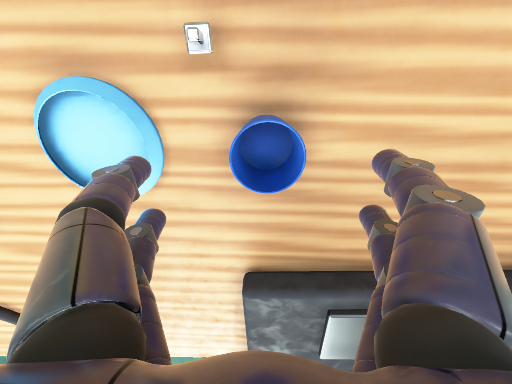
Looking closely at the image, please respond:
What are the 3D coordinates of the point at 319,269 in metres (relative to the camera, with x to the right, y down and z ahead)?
(0.131, 0.160, 0.417)

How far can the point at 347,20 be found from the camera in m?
0.23

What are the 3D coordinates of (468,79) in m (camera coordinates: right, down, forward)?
(0.268, -0.142, 0.254)

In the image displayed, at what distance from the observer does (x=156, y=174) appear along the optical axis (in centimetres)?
31.3

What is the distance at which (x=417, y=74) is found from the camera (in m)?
0.25

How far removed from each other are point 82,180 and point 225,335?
1.627 feet

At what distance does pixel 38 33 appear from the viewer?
0.791ft

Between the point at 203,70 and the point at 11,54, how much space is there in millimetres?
239

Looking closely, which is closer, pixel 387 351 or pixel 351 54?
pixel 387 351

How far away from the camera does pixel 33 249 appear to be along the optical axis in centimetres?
40.6

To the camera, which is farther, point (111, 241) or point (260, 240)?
point (260, 240)

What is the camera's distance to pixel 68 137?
29.6cm

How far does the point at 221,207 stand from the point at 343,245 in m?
0.24

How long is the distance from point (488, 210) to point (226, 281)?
19.55 inches

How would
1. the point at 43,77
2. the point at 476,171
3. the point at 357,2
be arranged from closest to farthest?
the point at 357,2 → the point at 43,77 → the point at 476,171

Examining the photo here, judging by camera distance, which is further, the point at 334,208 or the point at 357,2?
the point at 334,208

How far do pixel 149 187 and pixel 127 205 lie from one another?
0.826ft

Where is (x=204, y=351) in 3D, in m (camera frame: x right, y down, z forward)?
(-0.148, 0.458, 0.580)

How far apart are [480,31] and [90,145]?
0.52 meters

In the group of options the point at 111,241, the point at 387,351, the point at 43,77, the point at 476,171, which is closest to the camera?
the point at 387,351

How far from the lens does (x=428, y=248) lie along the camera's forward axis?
0.05 metres

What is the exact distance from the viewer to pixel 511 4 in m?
0.22

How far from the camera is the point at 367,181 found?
32.2 centimetres
